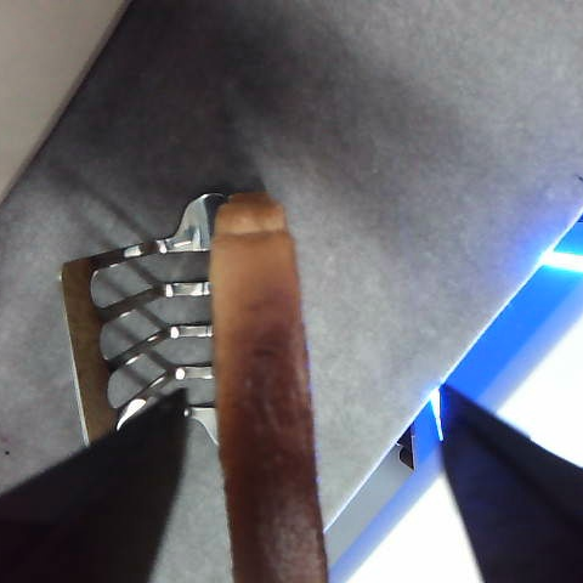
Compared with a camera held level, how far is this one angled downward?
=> 77 deg
